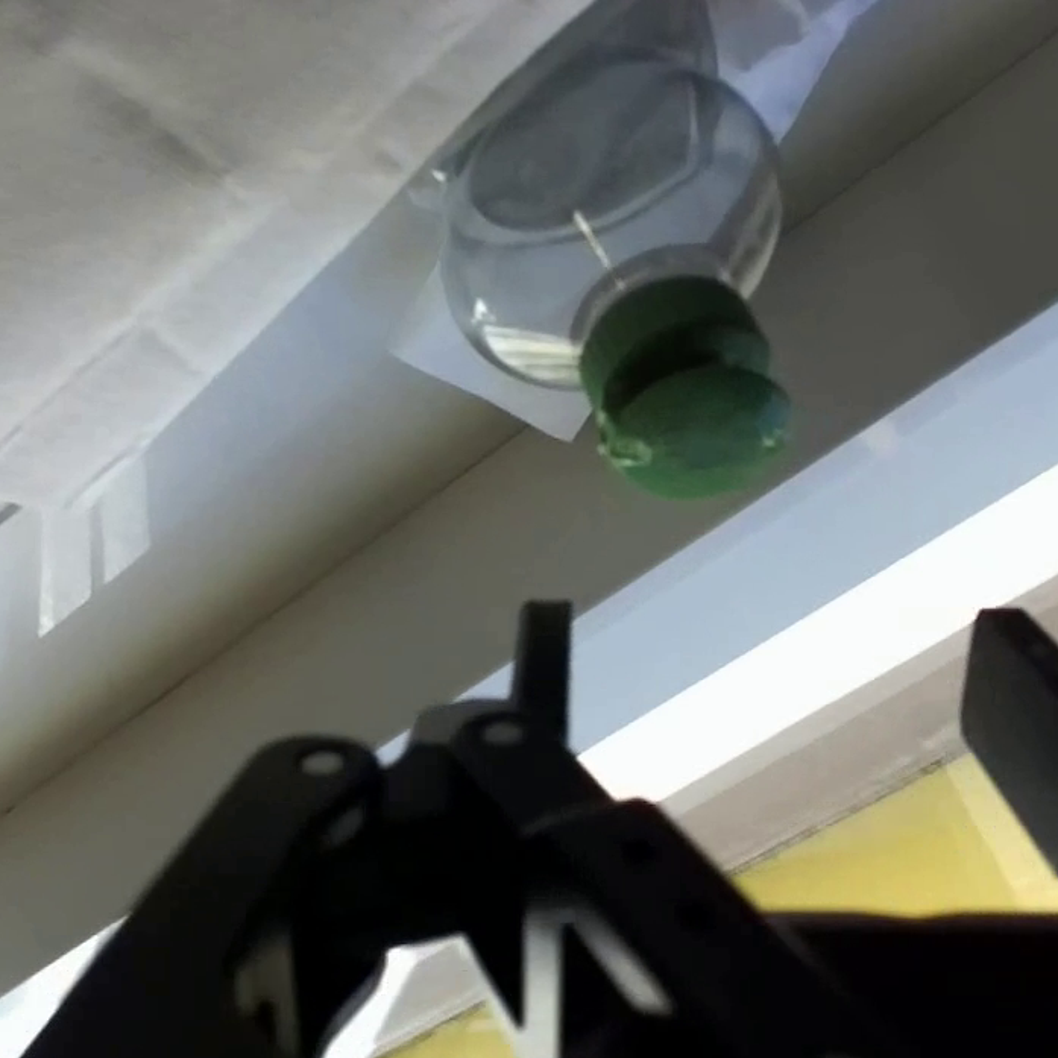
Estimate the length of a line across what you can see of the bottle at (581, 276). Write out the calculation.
Actual size ≈ 6.0 cm
Edges: (444, 282), (764, 270)
Size in the image = √((764 - 444)² + (282 - 270)²) = 320 px
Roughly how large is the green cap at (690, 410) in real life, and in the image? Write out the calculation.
Actual size ≈ 3.6 cm
Edges: (653, 283), (714, 493)
Size in the image = √((714 - 653)² + (493 - 283)²) = 219 px
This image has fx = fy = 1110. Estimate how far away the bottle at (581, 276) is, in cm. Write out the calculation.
Depth = focal length · actual size / size in the image = 1110 · 6.0 / 320 = 20.8 cm
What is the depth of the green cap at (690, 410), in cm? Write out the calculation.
Depth = focal length · actual size / size in the image = 1110 · 3.6 / 219 = 18.2 cm
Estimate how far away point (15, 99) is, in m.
0.149
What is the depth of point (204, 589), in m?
0.516
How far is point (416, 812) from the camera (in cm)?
11.6
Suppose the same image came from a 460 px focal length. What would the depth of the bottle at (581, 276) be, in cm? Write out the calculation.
Depth = focal length · actual size / size in the image = 460 · 6.0 / 320 = 8.6 cm
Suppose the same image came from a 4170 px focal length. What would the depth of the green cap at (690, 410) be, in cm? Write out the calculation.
Depth = focal length · actual size / size in the image = 4170 · 3.6 / 219 = 68.5 cm
